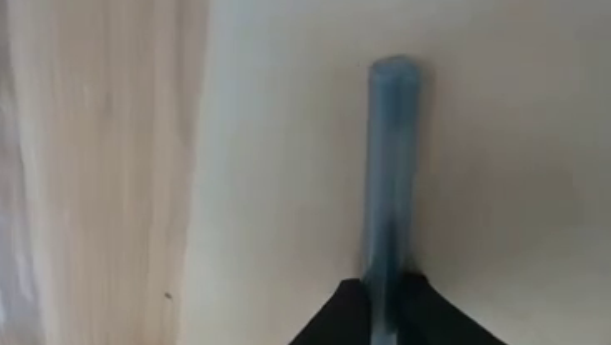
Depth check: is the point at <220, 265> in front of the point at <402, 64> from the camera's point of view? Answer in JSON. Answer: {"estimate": false}
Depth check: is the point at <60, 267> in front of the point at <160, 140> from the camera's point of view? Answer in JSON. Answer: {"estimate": false}
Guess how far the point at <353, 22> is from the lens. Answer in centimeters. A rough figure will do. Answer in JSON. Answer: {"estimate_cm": 9}
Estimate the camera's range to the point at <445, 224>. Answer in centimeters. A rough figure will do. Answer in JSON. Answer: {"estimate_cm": 10}
